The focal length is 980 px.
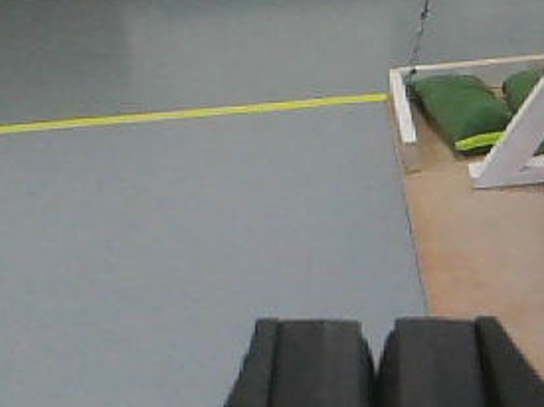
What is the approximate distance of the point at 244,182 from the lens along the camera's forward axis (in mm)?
2417

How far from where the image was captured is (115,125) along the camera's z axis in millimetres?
2863

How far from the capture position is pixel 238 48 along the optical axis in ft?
11.213

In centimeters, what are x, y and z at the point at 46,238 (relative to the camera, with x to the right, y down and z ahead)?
(-50.1, 7.4, 227.3)

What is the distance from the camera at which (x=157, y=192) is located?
2.418 meters

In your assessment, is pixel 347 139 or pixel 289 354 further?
pixel 347 139

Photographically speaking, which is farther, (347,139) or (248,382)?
(347,139)

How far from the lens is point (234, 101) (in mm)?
2935

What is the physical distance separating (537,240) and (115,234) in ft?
3.059

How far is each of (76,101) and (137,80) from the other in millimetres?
229

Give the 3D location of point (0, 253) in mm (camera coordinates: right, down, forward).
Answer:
(-587, 106, 2232)

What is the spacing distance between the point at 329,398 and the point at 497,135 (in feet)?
7.568

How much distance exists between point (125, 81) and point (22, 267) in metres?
1.184

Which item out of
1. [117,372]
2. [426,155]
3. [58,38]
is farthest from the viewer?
[58,38]

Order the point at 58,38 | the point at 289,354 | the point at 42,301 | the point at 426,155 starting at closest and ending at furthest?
1. the point at 289,354
2. the point at 42,301
3. the point at 426,155
4. the point at 58,38

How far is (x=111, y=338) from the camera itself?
73.58 inches

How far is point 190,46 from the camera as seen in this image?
3.504m

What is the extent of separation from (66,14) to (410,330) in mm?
4156

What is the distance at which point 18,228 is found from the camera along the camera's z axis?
2343 mm

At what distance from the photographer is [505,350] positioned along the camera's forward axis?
112mm

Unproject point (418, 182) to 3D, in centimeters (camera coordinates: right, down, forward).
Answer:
(34.1, -4.8, 226.5)

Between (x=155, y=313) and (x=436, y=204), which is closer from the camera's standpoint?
(x=155, y=313)

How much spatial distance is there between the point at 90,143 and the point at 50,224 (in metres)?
0.492
